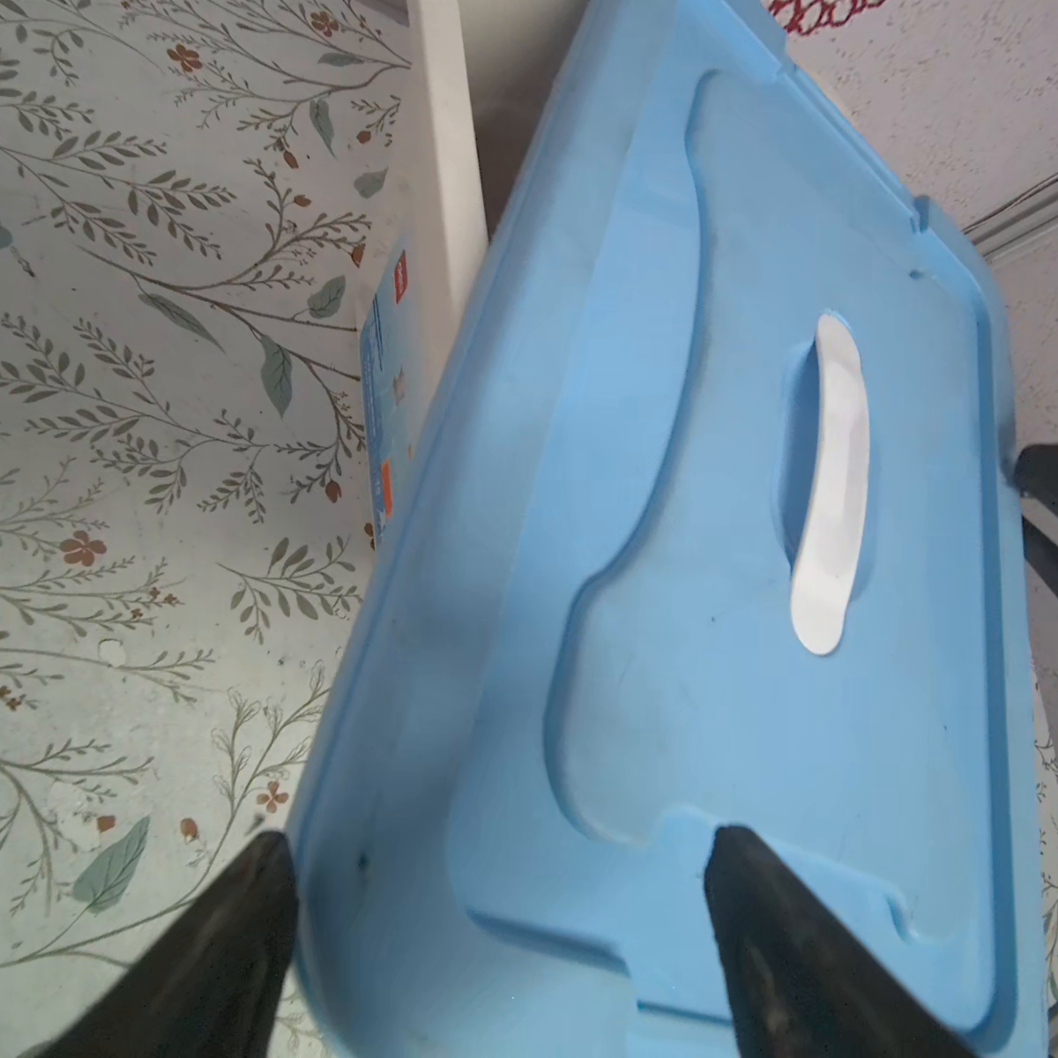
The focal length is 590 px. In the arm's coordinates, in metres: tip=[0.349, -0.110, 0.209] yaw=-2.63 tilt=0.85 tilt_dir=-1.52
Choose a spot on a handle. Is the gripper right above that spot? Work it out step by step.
Handle: at (823, 575)
Spot straight below the gripper: (473, 850)
Offset right in the image ≈ 0.097 m
Offset up in the image ≈ 0.054 m
Image right, in the arm's axes = (cos(yaw), sin(yaw)) = (cos(-2.63), sin(-2.63)) = (-0.872, -0.490)
Image up, in the arm's axes = (-sin(yaw), cos(yaw)) = (0.490, -0.872)
Move = offset right × image right + offset up × image up = 0.097 × (-0.872, -0.490) + 0.054 × (0.490, -0.872) = (-0.058, -0.095) m
Target = tip + move = (0.349, -0.110) + (-0.058, -0.095) = (0.291, -0.205) m
Length of the move = √((-0.058)² + (-0.095)²) = 0.111 m
Lined up (within 0.02 m)? 0.111 ≥ 0.02, so no
